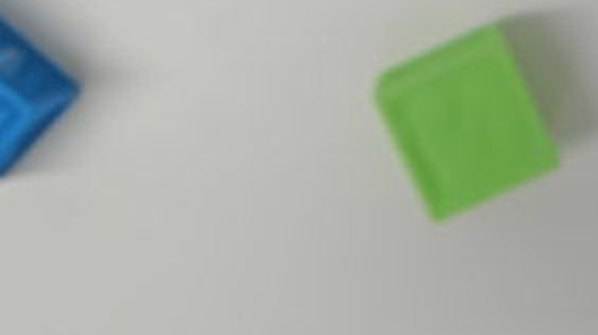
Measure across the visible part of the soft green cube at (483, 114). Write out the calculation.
True size ≈ 5.2 cm
Endpoints: (402, 151), (529, 93)
Size in the image = √((529 - 402)² + (151 - 93)²) = 140 px
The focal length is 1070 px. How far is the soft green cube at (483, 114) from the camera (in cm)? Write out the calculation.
Distance from the camera = focal length × true size / size in the image = 1070 × 5.2 / 140 = 39.7 cm
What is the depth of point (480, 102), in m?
0.397
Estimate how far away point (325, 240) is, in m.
0.458
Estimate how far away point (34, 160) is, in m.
0.452
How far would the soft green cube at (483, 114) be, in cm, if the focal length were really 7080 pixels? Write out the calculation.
Distance from the camera = focal length × true size / size in the image = 7080 × 5.2 / 140 = 263.0 cm
